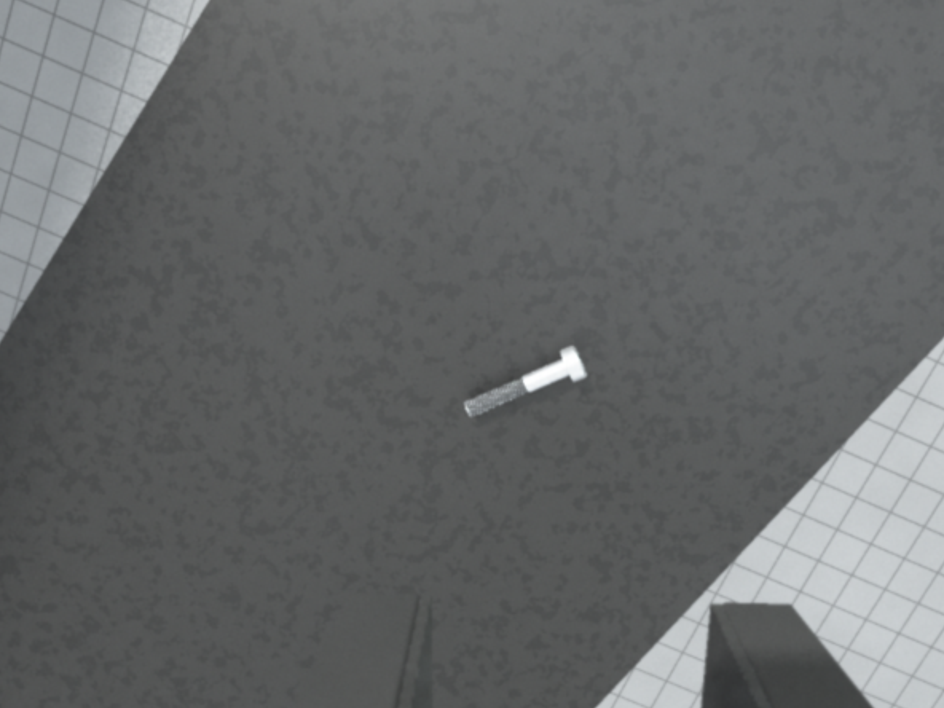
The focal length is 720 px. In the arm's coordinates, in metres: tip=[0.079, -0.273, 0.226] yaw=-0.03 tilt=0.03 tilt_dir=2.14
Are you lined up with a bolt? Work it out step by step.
Bolt: at (530, 381)
Spot straight below the gripper: (538, 371)
Offset right in the picture ≈ -0.003 m
Offset up in the picture ≈ -0.003 m
Picture right, in the arm's axes = (cos(yaw), sin(yaw)) = (cos(-0.03), sin(-0.03)) = (1.000, -0.030)
Picture up, in the arm's axes = (-sin(yaw), cos(yaw)) = (0.030, 1.000)
Move = offset right * picture right + offset up * picture up = -0.003 * (1.000, -0.030) + (-0.003) * (0.030, 1.000) = (-0.003, -0.003) m
Goal = tip + move = (0.079, -0.273) + (-0.003, -0.003) = (0.076, -0.276) m
Length of the move = sqrt((-0.003)^2 + (-0.003)^2) = 0.004 m
Lined up (within 0.02 m)? 0.004 < 0.02, so yes
